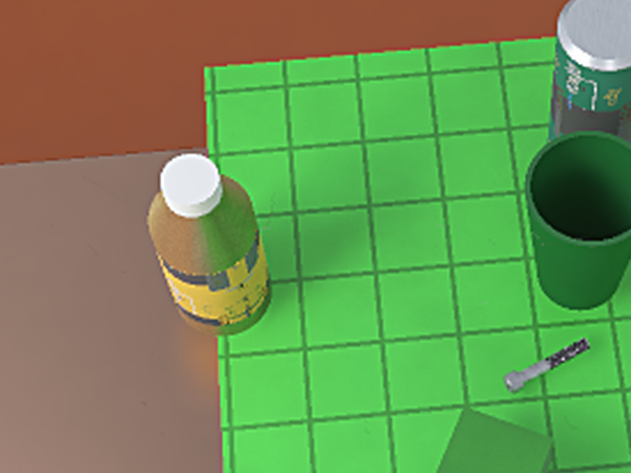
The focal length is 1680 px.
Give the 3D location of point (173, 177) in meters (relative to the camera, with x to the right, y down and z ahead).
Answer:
(-0.073, -0.030, 0.876)

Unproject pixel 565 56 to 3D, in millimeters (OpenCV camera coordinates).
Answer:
(134, -97, 902)

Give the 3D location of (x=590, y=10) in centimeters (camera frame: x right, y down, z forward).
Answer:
(14.8, -12.2, 90.4)

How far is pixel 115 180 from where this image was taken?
103.4 centimetres

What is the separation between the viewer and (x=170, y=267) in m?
0.915

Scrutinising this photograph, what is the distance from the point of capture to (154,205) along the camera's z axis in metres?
0.908

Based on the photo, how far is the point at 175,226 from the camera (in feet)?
2.917

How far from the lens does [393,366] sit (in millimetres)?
962

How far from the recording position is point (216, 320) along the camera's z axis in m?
0.960

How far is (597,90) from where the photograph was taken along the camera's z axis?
0.909 metres

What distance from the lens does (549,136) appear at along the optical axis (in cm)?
99.6

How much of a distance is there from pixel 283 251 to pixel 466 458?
0.627 feet

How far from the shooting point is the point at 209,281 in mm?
916
